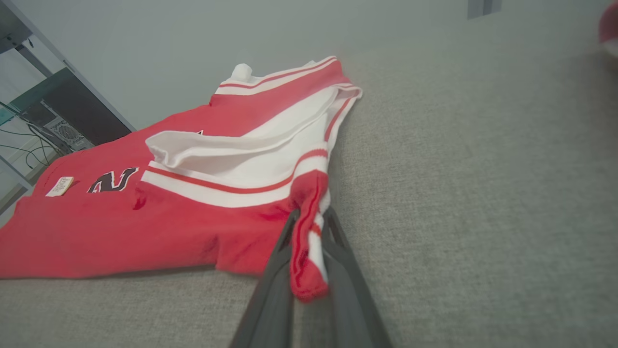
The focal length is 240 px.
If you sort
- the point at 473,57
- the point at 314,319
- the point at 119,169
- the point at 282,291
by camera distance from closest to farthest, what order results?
1. the point at 282,291
2. the point at 314,319
3. the point at 473,57
4. the point at 119,169

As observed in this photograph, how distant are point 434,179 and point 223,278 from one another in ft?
0.368

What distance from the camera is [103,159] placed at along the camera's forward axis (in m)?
0.246

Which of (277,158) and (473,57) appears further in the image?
(473,57)

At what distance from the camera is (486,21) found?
0.213 metres

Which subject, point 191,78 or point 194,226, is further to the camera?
point 191,78

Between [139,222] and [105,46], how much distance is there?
0.621 m

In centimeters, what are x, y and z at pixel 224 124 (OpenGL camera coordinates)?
(-7.2, 4.1, -20.5)

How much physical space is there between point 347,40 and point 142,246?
20.62 inches

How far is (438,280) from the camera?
87 mm

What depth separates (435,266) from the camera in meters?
0.090

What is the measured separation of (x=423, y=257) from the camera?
0.094 m

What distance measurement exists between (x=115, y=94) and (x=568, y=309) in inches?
33.41

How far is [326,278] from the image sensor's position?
0.226ft

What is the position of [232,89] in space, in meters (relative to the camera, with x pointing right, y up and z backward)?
(-0.079, 0.086, -0.247)

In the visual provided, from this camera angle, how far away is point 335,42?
511mm

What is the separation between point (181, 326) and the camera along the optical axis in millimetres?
109

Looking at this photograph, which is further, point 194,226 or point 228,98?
point 228,98

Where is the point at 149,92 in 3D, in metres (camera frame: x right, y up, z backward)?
(-0.429, 0.216, -0.637)

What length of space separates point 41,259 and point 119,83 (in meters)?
0.599

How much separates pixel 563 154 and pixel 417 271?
0.276 feet

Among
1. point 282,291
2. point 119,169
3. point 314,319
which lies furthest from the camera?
point 119,169

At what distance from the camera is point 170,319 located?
11.3cm
